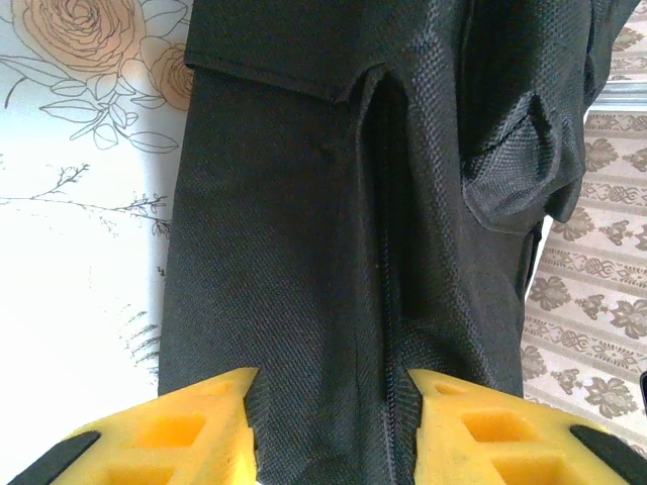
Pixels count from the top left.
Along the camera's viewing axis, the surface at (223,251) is 143 millimetres out.
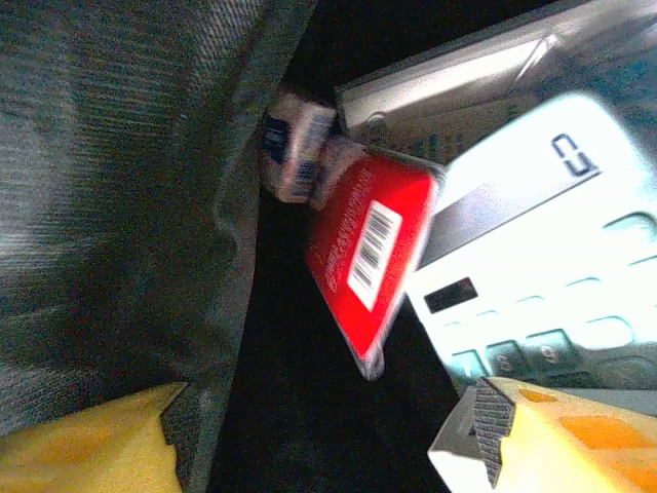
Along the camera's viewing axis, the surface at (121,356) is 89 millimetres out.
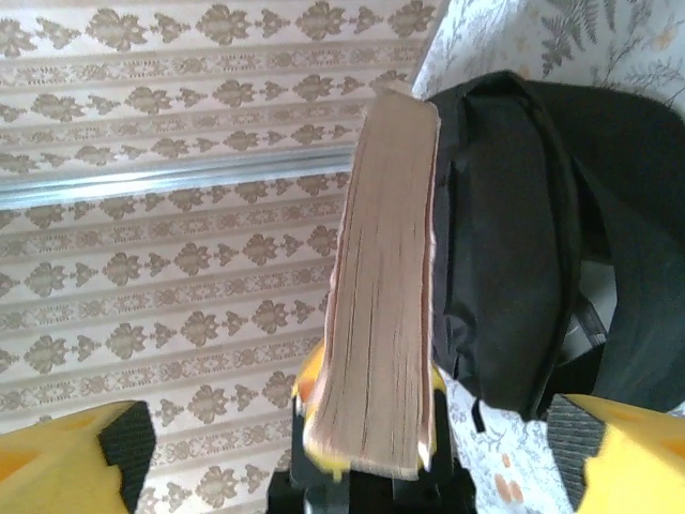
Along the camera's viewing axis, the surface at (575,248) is 236 millimetres out.
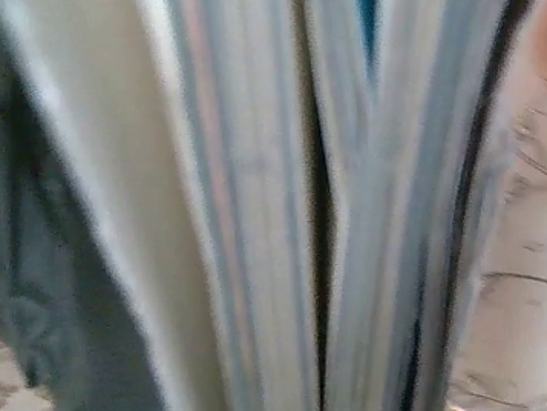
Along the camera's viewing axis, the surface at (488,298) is 211 millimetres out.
